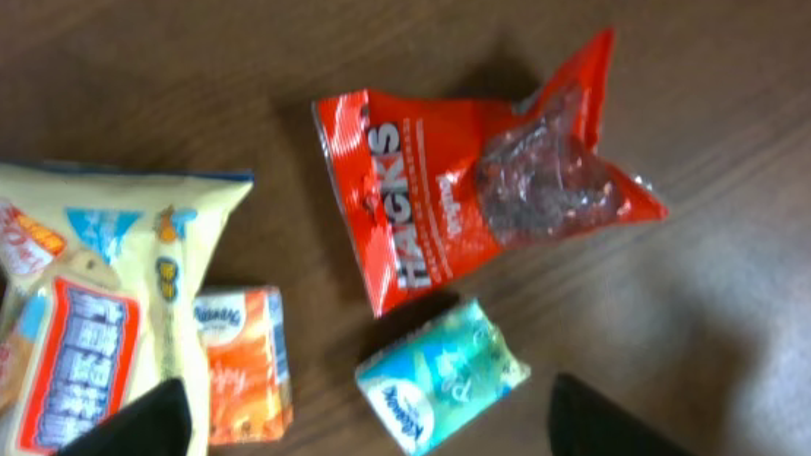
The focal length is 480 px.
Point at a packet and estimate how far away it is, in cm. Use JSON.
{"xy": [474, 179], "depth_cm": 22.4}
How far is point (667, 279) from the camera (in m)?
0.276
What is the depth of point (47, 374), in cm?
21.8
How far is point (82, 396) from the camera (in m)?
0.218
